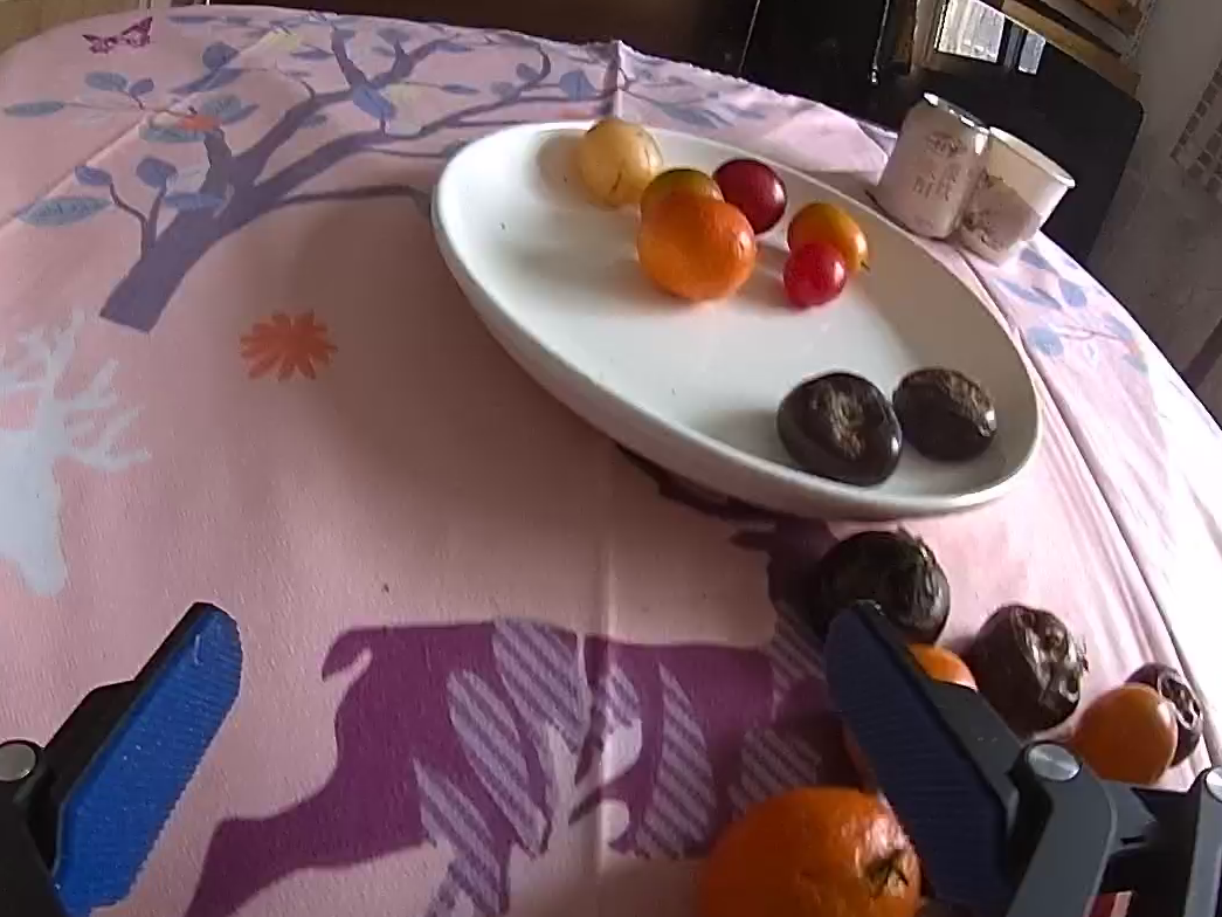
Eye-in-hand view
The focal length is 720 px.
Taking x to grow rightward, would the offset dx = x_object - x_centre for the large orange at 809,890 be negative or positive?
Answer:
positive
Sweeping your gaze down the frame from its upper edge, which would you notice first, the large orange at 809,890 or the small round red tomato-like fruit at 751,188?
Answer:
the small round red tomato-like fruit
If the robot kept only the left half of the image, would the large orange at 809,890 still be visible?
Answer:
no
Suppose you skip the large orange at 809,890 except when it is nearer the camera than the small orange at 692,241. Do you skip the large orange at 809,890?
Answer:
no
